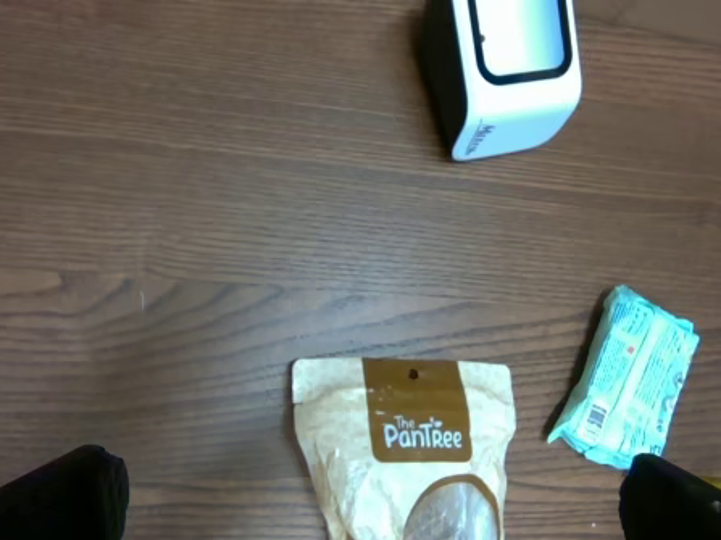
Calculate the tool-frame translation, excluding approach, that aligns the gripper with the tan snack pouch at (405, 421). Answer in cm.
right by 2.2 cm and down by 13.7 cm

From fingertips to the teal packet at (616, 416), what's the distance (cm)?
31.9 cm

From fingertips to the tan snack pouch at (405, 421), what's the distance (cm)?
22.6 cm

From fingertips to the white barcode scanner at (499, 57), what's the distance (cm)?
31.1 cm

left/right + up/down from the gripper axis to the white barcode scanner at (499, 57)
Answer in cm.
right by 8.2 cm and up by 6.0 cm

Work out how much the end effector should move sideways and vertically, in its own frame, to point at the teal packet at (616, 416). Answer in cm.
right by 17.1 cm and down by 16.3 cm

